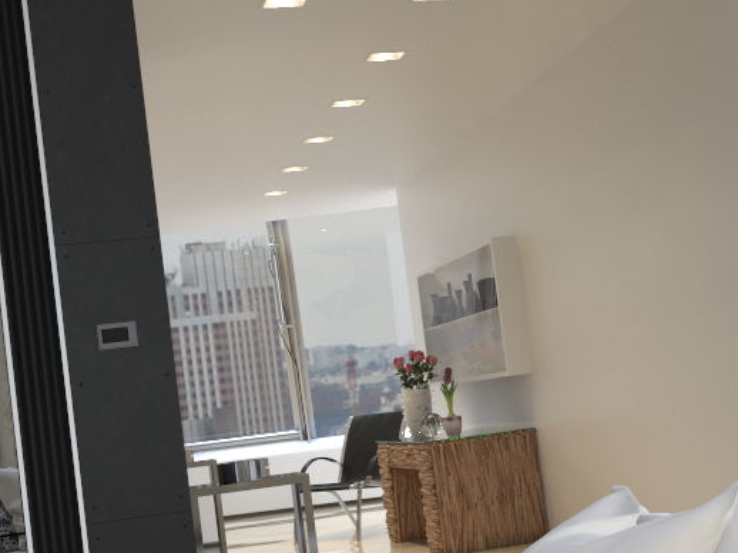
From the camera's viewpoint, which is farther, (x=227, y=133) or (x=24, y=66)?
(x=227, y=133)

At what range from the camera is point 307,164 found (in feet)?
31.7

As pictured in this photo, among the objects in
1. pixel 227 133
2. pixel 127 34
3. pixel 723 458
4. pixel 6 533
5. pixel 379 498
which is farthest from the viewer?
pixel 379 498

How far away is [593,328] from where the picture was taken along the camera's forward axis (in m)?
7.32

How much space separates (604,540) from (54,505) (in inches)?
104

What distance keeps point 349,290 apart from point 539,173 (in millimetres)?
5783

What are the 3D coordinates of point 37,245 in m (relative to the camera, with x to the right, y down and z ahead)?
(-0.92, -0.08, 3.51)

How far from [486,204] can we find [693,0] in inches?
126

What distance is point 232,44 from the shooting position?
6.37 meters

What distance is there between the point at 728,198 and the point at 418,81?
2.40 metres

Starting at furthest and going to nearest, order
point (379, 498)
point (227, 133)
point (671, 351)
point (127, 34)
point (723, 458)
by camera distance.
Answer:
point (379, 498)
point (227, 133)
point (671, 351)
point (723, 458)
point (127, 34)

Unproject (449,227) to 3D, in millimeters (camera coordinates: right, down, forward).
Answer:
(623, -377, 9817)

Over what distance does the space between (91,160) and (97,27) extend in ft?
1.25

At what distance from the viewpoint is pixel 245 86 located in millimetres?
7177

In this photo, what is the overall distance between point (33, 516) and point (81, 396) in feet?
1.15

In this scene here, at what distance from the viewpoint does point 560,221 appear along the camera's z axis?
766 centimetres

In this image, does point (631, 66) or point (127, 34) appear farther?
point (631, 66)

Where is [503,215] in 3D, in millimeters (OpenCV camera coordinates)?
(914, -408, 8622)

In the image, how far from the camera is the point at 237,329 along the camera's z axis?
13.6 m

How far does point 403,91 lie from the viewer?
7.76 meters

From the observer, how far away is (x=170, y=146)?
8.44 meters

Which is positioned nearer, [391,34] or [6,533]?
[6,533]

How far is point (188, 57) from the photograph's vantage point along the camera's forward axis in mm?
6488
